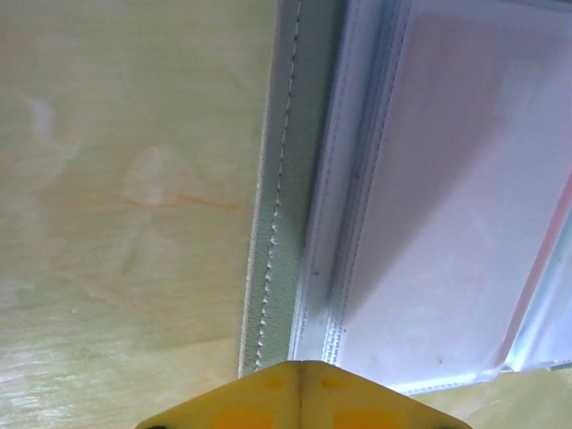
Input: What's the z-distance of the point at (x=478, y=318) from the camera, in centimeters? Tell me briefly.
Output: The range from the camera to the point at (x=478, y=318) is 10.9 centimeters.
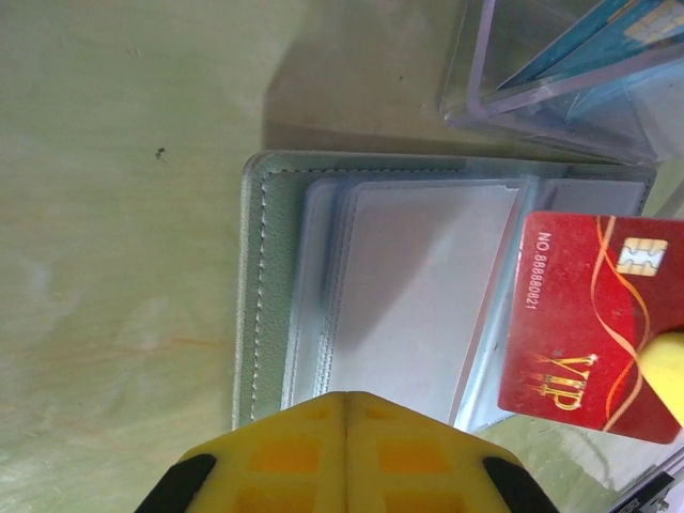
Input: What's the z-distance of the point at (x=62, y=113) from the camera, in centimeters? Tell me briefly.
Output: The range from the camera to the point at (x=62, y=113) is 6.2 centimeters.
